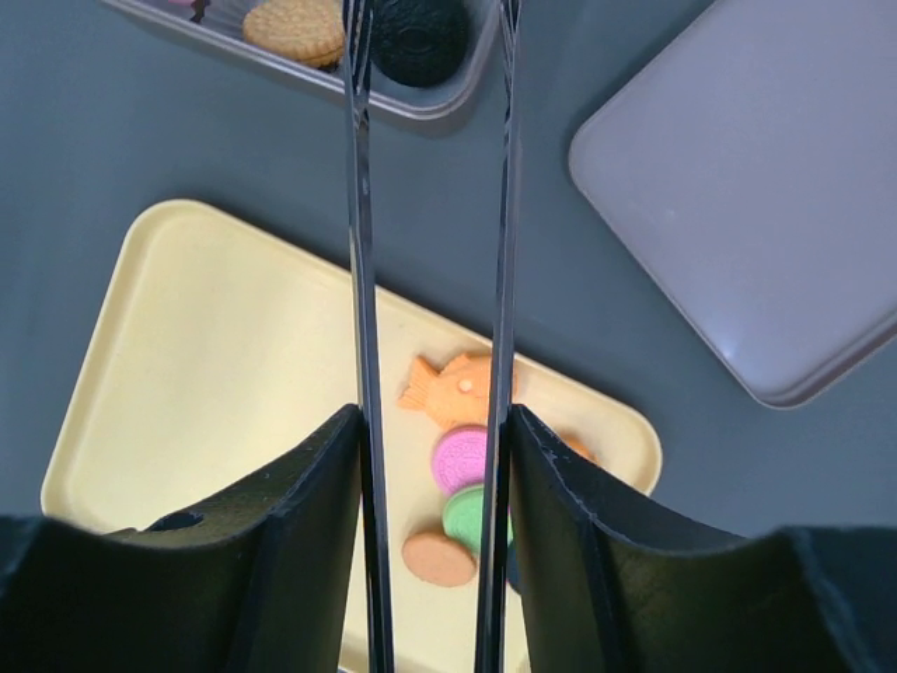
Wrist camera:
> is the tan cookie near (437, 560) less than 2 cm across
no
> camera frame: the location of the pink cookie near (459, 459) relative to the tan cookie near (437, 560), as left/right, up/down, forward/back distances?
right: 1.2 cm / up: 5.9 cm / back: 0.7 cm
